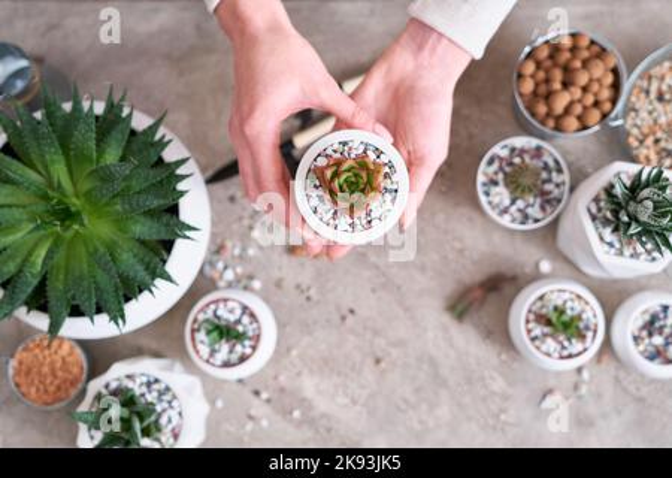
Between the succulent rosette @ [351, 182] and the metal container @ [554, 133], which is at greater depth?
metal container
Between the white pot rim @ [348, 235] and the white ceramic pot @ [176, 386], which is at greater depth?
white ceramic pot
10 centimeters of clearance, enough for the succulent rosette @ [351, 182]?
Yes
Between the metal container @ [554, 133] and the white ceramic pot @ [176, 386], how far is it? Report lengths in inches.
15.9
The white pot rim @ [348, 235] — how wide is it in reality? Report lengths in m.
0.082
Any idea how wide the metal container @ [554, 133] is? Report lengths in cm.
10.9
